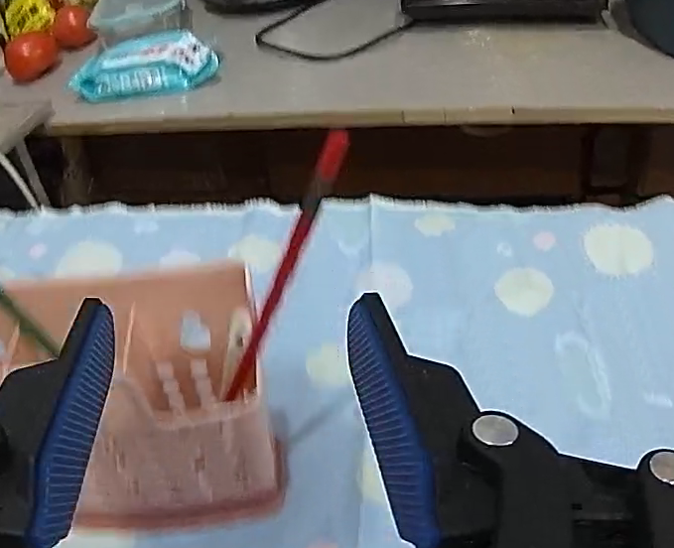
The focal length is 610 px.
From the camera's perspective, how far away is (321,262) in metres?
0.499

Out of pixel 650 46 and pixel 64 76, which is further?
pixel 64 76

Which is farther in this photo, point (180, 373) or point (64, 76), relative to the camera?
point (64, 76)

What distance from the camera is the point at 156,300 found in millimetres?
301

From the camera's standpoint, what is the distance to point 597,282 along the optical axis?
0.446 metres

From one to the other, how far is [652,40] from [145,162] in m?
0.727

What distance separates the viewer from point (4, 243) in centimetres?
54.7

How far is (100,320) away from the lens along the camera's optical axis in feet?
0.357

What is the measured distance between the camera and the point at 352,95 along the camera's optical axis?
2.150 feet

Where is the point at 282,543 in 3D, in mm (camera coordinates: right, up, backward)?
(-25, -154, -326)

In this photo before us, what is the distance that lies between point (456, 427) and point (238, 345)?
9.37 inches

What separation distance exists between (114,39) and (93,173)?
0.216 m

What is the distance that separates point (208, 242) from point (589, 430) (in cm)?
34.3

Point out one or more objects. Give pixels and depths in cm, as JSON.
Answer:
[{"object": "pink holder", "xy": [128, 389], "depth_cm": 25.2}, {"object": "tablecloth", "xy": [575, 340], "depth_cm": 41.0}, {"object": "red chopstick", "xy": [287, 260], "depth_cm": 27.8}]

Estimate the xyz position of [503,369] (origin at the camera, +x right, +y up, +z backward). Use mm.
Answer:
(113, -66, -402)

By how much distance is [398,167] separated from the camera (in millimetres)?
780

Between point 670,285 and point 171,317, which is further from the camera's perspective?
point 670,285

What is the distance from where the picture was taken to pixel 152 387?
32.7 cm
